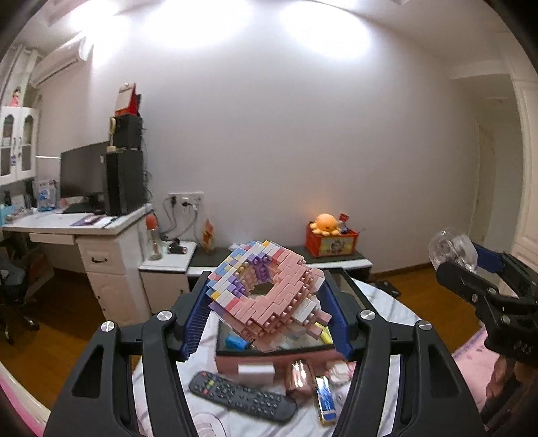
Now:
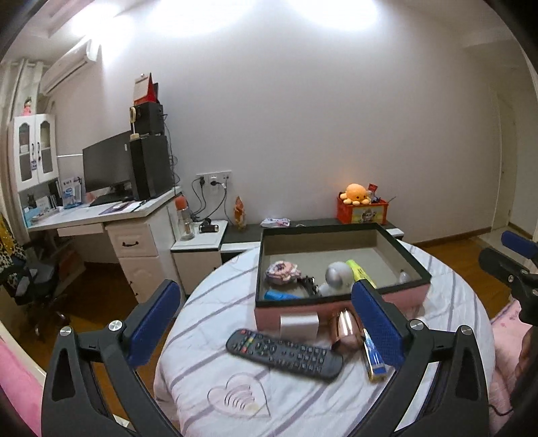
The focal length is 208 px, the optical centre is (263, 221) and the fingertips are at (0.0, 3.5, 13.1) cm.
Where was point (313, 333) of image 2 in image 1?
[269, 380]
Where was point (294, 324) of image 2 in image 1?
[251, 373]
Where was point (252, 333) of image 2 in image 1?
[212, 376]
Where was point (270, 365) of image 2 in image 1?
[229, 407]
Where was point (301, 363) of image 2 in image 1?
[257, 407]
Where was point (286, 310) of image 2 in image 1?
[244, 360]
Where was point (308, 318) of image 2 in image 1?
[264, 367]
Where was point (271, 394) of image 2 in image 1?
[230, 431]
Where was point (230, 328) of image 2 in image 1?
[192, 369]
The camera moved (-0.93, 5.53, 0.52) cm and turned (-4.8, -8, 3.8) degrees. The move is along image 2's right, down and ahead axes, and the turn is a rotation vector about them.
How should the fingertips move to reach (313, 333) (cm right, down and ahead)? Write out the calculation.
Same point in image 1: (269, 380)
Lens distortion: too large to triangulate
Estimated depth ≈ 23.7 cm
Right of the camera ≈ 6.5 cm
Down from the camera ≈ 14.7 cm
Offset = (right, down, depth) - fingertips = (6.5, 14.7, 23.7) - (0.0, 3.5, 13.1) = (6.5, 11.2, 10.6) cm
Is that point where the fingertips would close? no
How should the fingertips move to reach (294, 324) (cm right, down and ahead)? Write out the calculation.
Same point in image 1: (251, 373)
Lens distortion: too large to triangulate
Estimated depth ≈ 23.4 cm
Right of the camera ≈ 3.8 cm
Down from the camera ≈ 12.9 cm
Offset = (right, down, depth) - fingertips = (3.8, 12.9, 23.4) - (0.0, 3.5, 13.1) = (3.8, 9.4, 10.3) cm
Is that point where the fingertips would close? no
